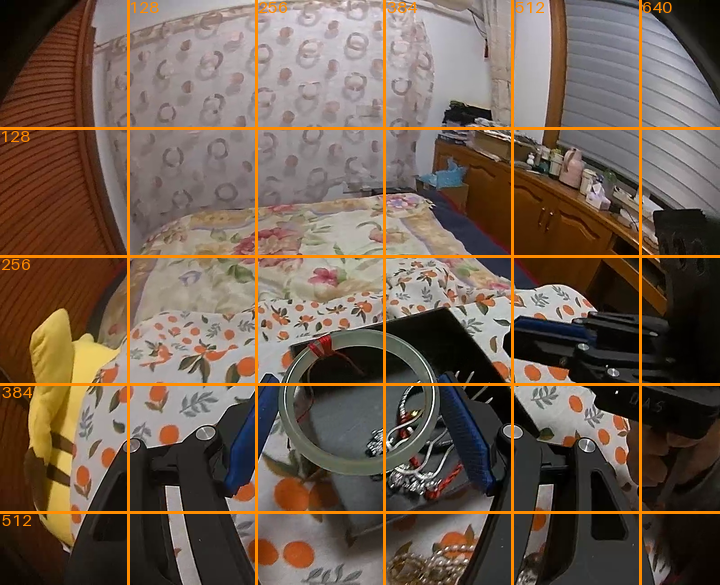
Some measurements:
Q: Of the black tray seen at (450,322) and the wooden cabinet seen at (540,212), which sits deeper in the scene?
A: My answer is the wooden cabinet.
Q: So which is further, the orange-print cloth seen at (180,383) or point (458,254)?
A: I'd go with point (458,254).
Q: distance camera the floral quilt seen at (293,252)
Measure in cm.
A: Roughly 91.8 centimeters from the viewpoint.
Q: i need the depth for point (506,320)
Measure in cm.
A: Roughly 29.3 centimeters from the viewpoint.
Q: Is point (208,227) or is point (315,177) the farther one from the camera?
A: Point (315,177) sits farther back.
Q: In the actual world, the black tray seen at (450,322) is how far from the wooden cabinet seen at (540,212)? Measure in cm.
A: About 143.9 centimeters apart.
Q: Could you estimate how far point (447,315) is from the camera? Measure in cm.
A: Close to 21.5 centimeters.
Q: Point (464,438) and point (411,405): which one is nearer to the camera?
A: Point (464,438) is the nearer one.
